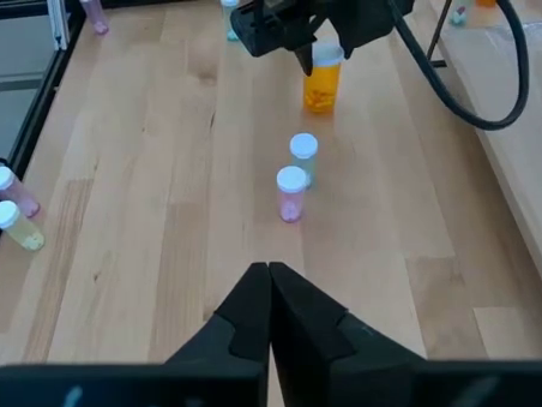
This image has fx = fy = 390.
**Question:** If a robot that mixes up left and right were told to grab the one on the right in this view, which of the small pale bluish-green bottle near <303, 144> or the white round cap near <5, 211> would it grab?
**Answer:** the white round cap

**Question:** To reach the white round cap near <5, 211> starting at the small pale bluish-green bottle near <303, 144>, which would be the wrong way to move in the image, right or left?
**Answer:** right

